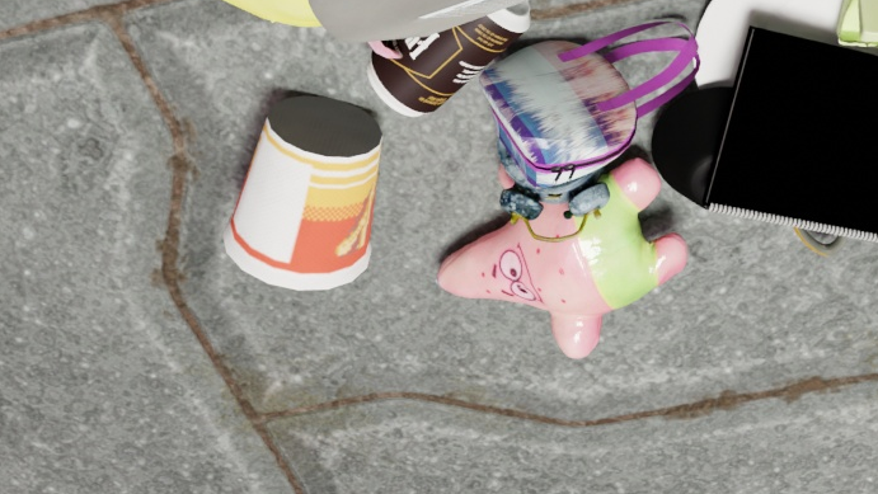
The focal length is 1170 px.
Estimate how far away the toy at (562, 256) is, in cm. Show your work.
Edges: (442, 288), (660, 178)
Real span ≈ 21.6 cm
Span in the image = √((660 − 442)² + (288 − 178)²) = 244 px
Distance = focal length × real span / span in the image = 1170 × 21.6 / 244 = 103.6 cm
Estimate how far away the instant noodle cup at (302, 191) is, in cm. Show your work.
Edges: (302, 93), (302, 290)
Real span ≈ 16.5 cm
Span in the image = 290 − 93 = 197 px
Distance = focal length × real span / span in the image = 1170 × 16.5 / 197 = 98.0 cm
